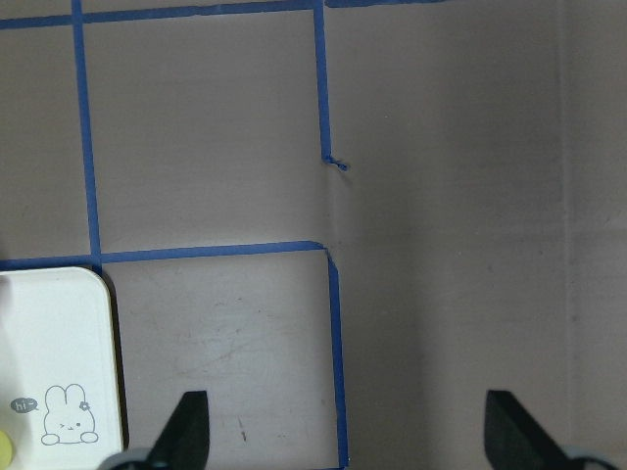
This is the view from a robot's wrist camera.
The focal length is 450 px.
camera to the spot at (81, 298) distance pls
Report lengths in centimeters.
approx. 45.9 centimeters
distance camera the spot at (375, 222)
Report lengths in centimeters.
approx. 46.0 centimeters
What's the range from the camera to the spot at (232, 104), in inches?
approx. 17.8 inches
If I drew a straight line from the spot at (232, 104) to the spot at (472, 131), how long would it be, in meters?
approx. 0.242 meters
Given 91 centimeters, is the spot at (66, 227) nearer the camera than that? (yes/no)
yes
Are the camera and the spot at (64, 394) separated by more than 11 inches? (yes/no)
yes
